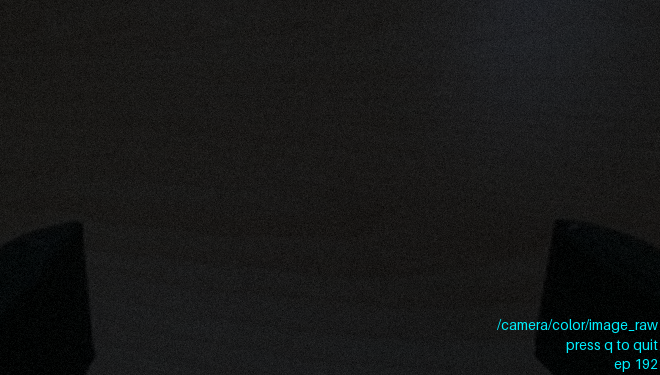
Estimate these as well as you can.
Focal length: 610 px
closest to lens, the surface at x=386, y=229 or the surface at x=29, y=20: The surface at x=386, y=229.
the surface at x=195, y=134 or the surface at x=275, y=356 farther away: The surface at x=195, y=134.
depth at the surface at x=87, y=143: 23 cm.
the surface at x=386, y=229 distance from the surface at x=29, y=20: 22 cm.
